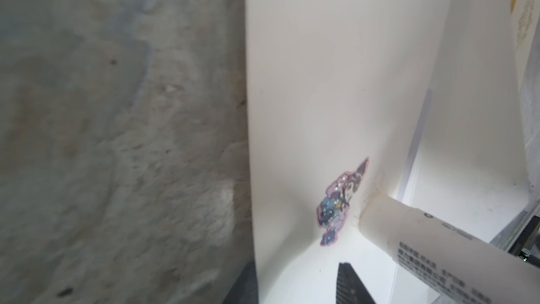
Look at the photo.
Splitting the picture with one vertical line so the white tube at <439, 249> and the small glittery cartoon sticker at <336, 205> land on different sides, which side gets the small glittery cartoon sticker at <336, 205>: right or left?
left
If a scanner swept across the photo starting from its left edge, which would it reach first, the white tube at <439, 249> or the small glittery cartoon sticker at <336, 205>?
the small glittery cartoon sticker
